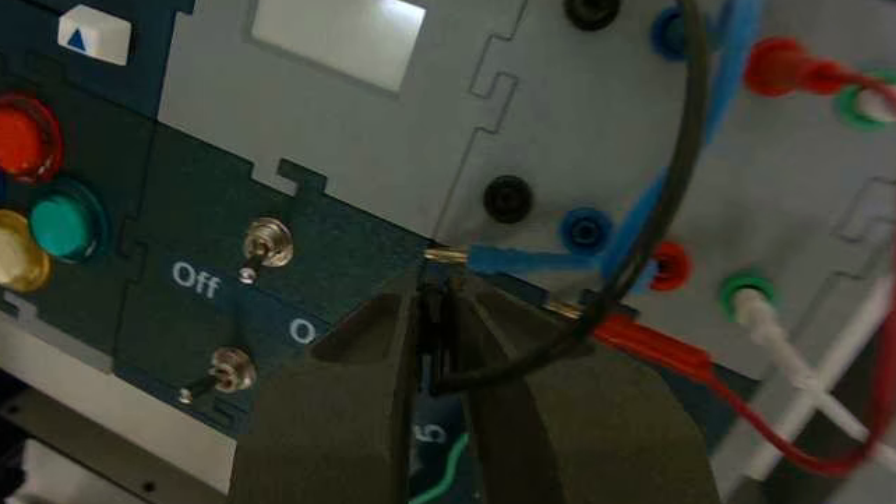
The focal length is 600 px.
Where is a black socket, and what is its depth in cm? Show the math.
Location: (510, 191)
Endpoints: (483, 200), (532, 200)
Apparent span = 532 - 483 = 49 px
Physical span ≈ 1.4 cm
Distance from the camera = focal length · physical span / apparent span = 600 · 1.4 / 49 = 17.1 cm
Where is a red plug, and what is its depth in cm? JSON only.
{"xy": [785, 70], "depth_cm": 13.5}
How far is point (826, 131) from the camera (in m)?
0.144
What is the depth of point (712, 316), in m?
0.163
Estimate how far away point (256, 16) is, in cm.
17.7
